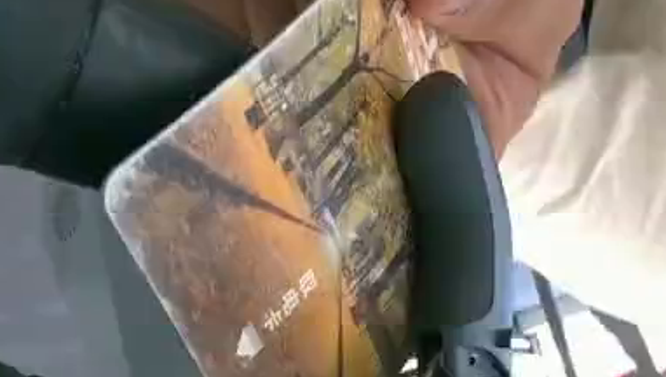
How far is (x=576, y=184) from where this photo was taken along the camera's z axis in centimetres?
57.0

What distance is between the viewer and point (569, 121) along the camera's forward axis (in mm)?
573

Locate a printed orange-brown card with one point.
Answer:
(269,243)

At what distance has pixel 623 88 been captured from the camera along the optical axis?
1.880 ft

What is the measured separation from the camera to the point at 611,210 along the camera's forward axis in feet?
1.860

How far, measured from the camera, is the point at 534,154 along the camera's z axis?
57.4cm

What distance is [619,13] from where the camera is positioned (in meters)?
0.602
